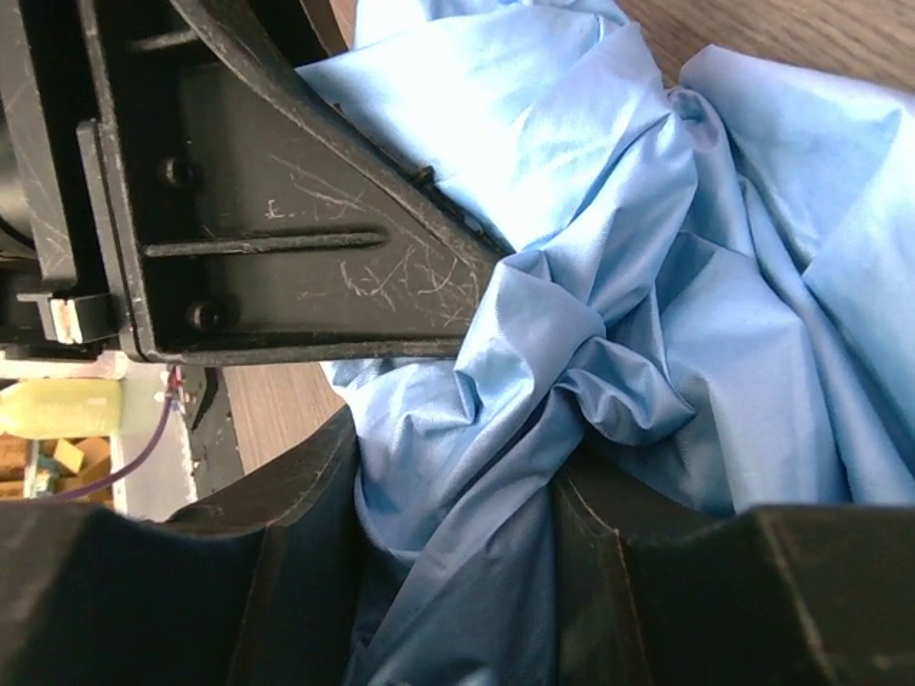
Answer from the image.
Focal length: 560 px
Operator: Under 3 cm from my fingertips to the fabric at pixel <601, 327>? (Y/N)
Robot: N.
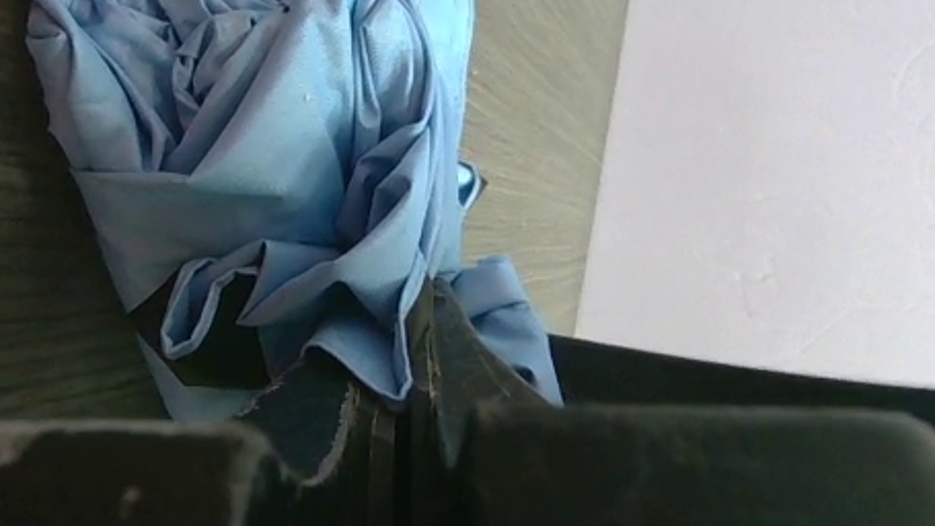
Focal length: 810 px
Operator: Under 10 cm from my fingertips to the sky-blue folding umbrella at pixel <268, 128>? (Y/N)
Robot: Y.
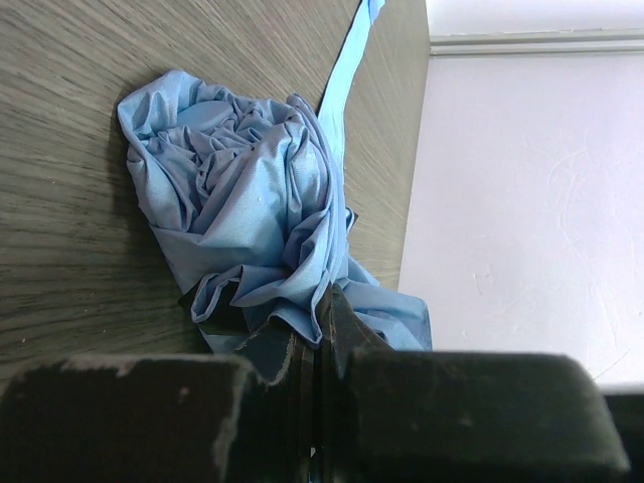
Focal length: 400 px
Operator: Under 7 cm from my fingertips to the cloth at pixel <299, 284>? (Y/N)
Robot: Y.
